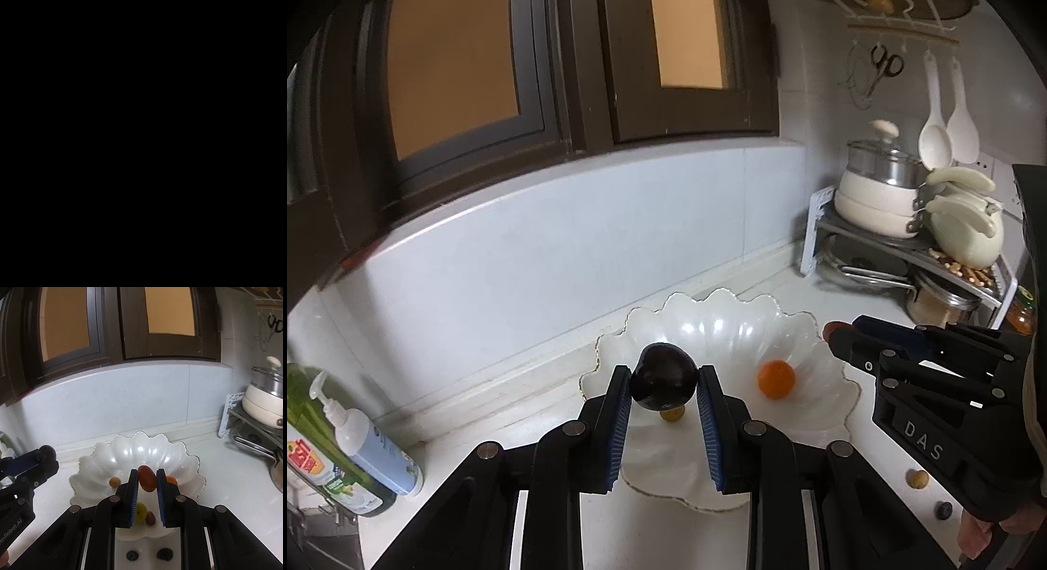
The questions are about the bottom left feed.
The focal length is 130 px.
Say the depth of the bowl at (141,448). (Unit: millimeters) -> about 366 mm
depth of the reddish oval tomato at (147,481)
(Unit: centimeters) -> about 10.9 cm
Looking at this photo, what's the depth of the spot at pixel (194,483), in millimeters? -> about 237 mm
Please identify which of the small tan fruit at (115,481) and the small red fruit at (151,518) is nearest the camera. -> the small red fruit
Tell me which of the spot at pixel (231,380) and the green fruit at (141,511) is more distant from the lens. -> the spot at pixel (231,380)
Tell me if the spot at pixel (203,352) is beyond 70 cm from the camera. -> no
